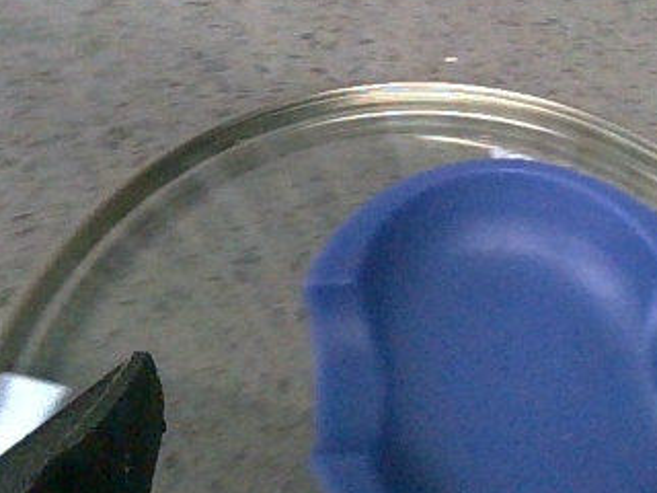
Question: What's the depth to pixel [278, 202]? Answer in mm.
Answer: 171 mm.

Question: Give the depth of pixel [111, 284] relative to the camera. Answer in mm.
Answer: 160 mm.

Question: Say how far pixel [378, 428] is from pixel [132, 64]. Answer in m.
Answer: 0.127 m.

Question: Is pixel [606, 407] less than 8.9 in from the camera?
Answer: Yep.

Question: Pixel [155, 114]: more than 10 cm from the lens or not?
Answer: Yep.

